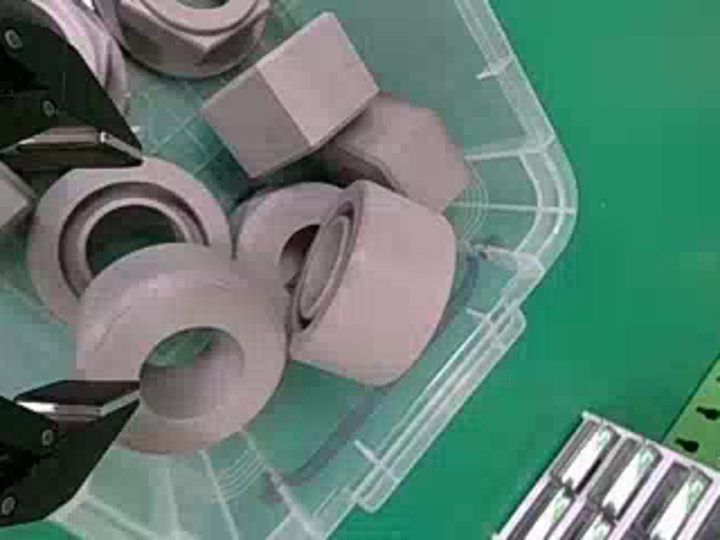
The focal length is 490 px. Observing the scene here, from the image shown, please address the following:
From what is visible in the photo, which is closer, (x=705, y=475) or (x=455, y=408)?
(x=455, y=408)

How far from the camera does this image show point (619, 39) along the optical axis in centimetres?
47.7

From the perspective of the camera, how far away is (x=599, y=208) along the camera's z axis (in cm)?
49.6

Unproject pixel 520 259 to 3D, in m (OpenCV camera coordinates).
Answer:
(0.090, -0.006, 0.273)

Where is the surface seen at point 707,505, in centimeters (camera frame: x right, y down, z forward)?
(28.4, 19.2, 39.7)

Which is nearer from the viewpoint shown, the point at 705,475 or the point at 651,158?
the point at 705,475

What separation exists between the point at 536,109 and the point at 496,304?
0.102 m

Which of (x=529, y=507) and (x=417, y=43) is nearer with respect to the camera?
(x=417, y=43)

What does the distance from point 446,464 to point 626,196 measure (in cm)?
33.1

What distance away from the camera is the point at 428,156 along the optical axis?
0.272m

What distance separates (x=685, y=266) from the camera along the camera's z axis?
1.886ft

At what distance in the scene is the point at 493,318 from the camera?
0.258m

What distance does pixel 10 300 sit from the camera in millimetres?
269

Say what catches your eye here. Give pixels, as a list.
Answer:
- clear plastic bin (554, 194)

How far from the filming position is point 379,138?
26.7 centimetres

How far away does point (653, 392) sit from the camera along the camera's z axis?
1.903ft

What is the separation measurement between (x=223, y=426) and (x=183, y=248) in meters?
0.092

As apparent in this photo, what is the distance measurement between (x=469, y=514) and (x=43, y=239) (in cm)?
43.4
